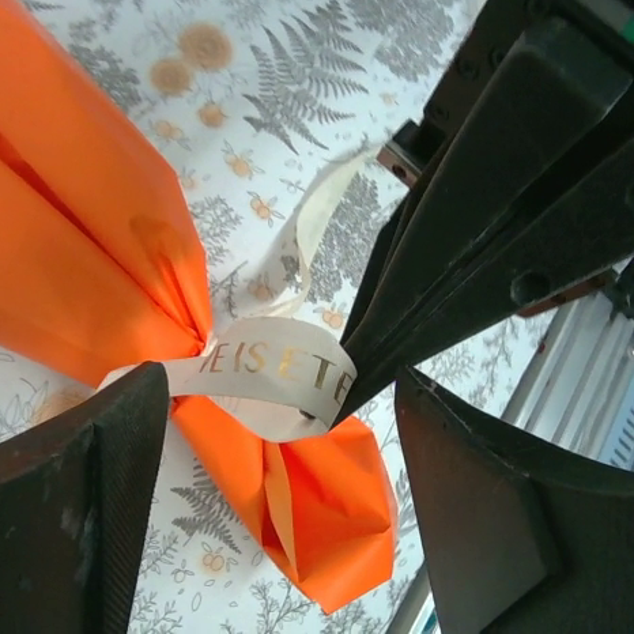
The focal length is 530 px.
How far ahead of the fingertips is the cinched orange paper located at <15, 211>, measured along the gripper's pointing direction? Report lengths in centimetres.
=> 11.0 centimetres
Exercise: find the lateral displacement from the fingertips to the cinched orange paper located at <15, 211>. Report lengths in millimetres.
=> left 124 millimetres
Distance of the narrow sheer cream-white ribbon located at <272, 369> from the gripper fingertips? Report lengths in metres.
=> 0.006 metres
